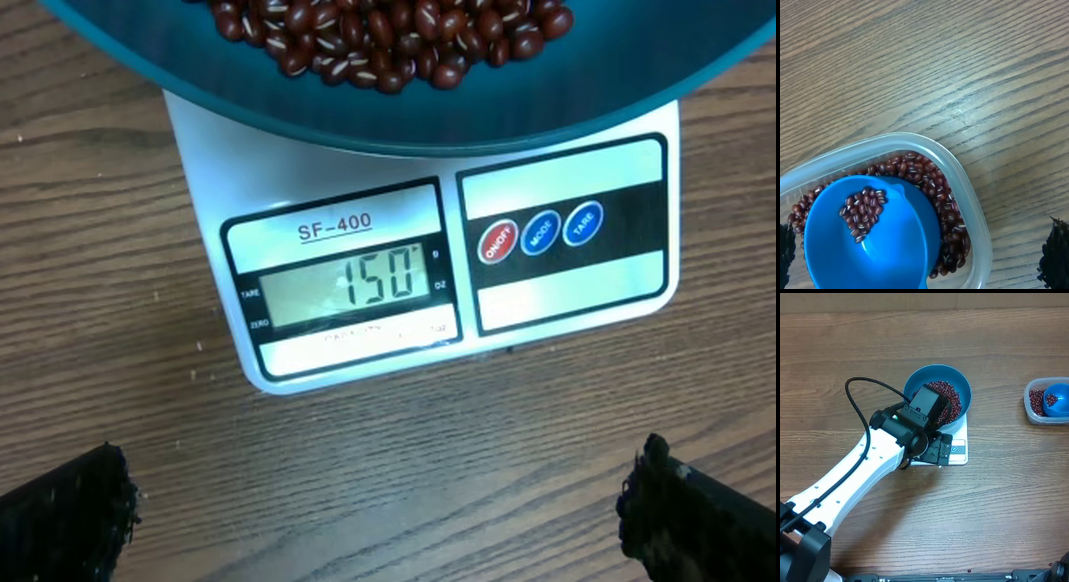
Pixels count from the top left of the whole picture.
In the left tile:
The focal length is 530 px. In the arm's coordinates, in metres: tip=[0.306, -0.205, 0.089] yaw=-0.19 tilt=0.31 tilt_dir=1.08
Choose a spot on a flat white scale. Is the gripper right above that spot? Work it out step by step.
Flat white scale: pixel (566, 298)
Spot straight below the gripper: (364, 351)
Error right in the picture ≈ 0.069 m
Error up in the picture ≈ 0.018 m
Picture right, in the arm's axes = (cos(yaw), sin(yaw)) = (cos(-0.19), sin(-0.19)) = (0.982, -0.189)
Picture up, in the arm's axes = (-sin(yaw), cos(yaw)) = (0.189, 0.982)
Move = error right × picture right + error up × picture up = 0.069 × (0.982, -0.189) + 0.018 × (0.189, 0.982) = (0.071, 0.005) m
Goal = tip + move = (0.306, -0.205) + (0.071, 0.005) = (0.377, -0.200) m
Length of the move = √(0.071² + 0.005²) = 0.071 m
Lined up (within 0.02 m)? 0.071 ≥ 0.02, so no
